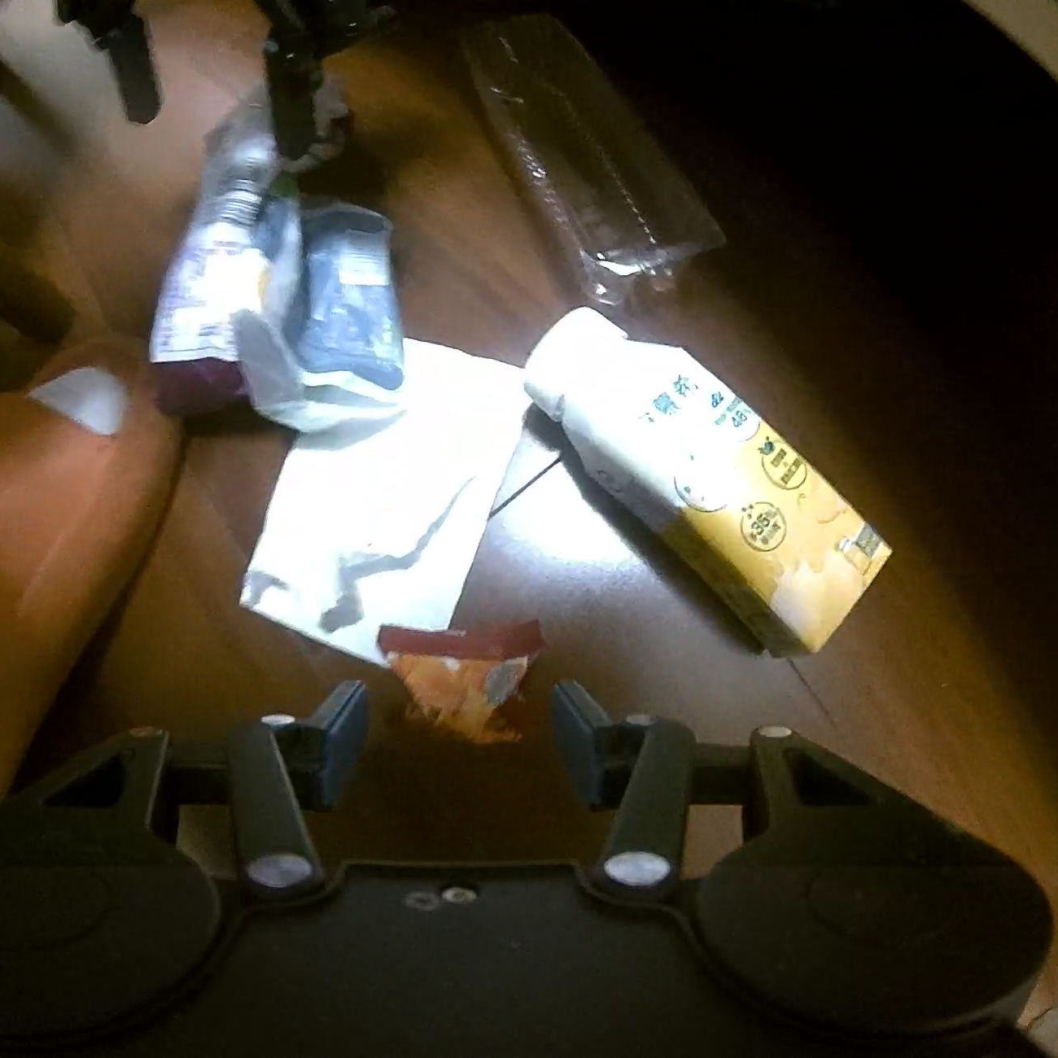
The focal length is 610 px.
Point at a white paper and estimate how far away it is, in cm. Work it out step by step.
Location: (376, 519)
Edges: (329, 644), (440, 346)
Apparent size = √((440 - 329)² + (644 - 346)²) = 318 px
Real size ≈ 13.9 cm
Distance from the camera = focal length × real size / apparent size = 610 × 13.9 / 318 = 26.7 cm
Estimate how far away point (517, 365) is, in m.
0.256
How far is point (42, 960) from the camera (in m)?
0.035
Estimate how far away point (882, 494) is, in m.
0.233
